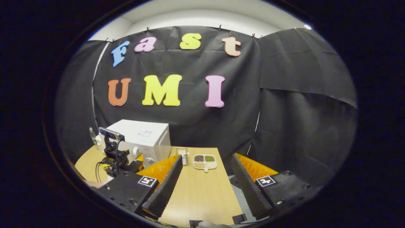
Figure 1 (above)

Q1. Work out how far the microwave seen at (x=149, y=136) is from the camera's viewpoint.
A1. 47.0 cm

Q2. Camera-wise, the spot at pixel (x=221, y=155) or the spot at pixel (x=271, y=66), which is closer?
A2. the spot at pixel (x=271, y=66)

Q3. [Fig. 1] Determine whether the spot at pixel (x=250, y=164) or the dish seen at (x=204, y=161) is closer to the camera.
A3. the spot at pixel (x=250, y=164)

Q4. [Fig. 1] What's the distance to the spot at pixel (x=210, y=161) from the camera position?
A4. 62.9 cm

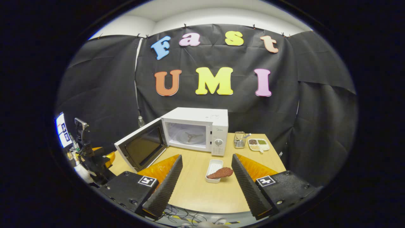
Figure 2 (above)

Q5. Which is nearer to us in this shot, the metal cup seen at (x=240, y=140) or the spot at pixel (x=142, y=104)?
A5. the metal cup seen at (x=240, y=140)

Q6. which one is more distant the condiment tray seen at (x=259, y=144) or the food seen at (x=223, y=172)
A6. the condiment tray

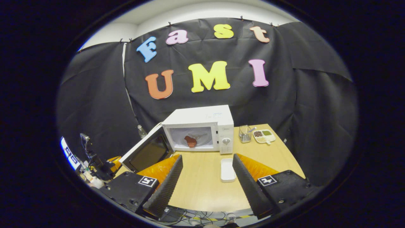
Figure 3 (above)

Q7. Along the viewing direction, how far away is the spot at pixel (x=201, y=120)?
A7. 55.6 cm

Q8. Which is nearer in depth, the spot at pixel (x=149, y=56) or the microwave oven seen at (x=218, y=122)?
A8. the microwave oven seen at (x=218, y=122)

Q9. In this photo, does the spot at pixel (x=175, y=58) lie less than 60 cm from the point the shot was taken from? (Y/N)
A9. N

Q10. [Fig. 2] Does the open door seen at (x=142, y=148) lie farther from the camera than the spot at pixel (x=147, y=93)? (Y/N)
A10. N

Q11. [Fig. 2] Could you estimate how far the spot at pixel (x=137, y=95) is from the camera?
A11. 104.1 cm

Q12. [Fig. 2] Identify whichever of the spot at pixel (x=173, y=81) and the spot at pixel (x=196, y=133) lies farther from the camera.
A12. the spot at pixel (x=173, y=81)

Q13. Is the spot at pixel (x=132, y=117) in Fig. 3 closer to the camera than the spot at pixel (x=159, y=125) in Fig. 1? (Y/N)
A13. N

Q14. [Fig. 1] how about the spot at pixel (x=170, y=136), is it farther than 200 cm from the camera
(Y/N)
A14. N

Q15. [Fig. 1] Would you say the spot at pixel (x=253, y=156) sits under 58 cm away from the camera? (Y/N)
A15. N

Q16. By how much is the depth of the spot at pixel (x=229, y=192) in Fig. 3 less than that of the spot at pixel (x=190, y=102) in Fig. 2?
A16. 68.5 cm

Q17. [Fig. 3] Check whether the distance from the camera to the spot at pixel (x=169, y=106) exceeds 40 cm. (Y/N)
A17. Y

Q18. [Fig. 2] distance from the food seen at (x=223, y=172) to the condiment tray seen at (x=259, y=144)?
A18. 44.2 cm

